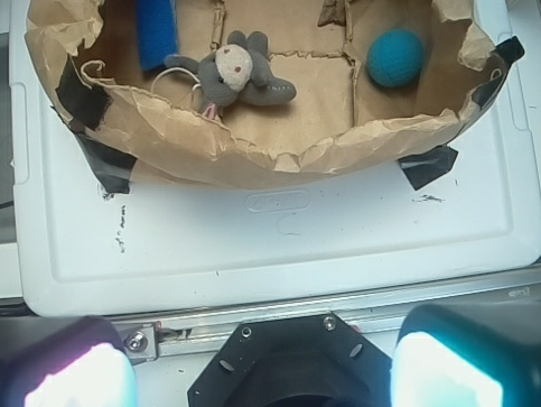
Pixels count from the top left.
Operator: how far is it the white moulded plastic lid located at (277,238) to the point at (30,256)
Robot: around 195 millimetres
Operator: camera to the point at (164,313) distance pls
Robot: around 276 millimetres
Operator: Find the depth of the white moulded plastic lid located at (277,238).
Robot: around 281 millimetres
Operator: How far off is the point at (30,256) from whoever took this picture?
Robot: around 275 millimetres
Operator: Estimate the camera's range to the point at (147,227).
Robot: around 279 millimetres
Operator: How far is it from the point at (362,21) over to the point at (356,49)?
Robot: around 23 millimetres
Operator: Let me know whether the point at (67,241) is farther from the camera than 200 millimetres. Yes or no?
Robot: yes
